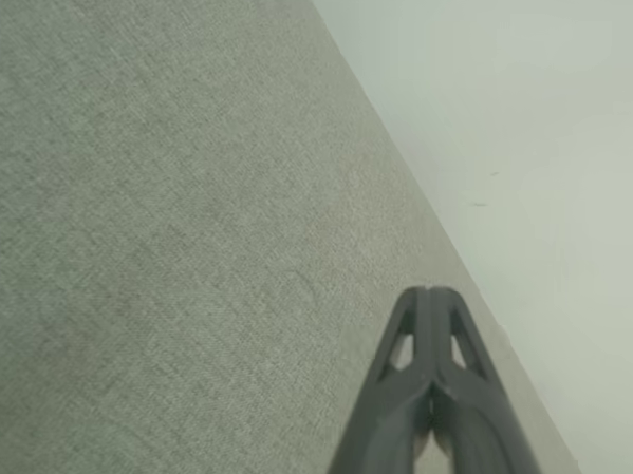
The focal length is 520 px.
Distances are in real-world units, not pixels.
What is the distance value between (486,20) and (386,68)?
12.0 centimetres

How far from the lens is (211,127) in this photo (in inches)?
9.66

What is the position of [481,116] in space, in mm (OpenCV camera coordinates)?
(193, -143, 591)

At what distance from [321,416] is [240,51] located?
19.7 centimetres

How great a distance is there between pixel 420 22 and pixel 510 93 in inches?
5.01

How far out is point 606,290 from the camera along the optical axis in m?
0.657

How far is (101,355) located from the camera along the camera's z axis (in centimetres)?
16.4

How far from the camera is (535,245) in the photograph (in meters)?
0.651

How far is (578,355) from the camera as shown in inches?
28.26

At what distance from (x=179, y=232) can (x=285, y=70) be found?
0.165 meters

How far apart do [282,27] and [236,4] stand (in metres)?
0.051

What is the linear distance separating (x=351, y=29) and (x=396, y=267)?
342mm

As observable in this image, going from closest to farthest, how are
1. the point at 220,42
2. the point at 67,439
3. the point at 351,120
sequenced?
the point at 67,439 → the point at 220,42 → the point at 351,120

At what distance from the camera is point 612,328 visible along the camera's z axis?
2.240ft

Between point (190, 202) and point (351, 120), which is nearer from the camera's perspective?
point (190, 202)

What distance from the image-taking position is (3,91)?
0.174 m

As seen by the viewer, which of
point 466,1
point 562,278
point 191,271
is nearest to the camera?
point 191,271

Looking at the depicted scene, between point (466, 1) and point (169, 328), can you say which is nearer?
point (169, 328)

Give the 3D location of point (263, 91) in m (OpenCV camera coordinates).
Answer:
(-0.027, -0.079, 0.296)

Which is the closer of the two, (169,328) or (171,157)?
(169,328)

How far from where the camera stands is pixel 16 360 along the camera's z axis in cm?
14.7

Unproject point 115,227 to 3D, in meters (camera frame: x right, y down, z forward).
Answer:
(-0.066, -0.003, 0.185)

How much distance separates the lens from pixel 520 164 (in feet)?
1.983
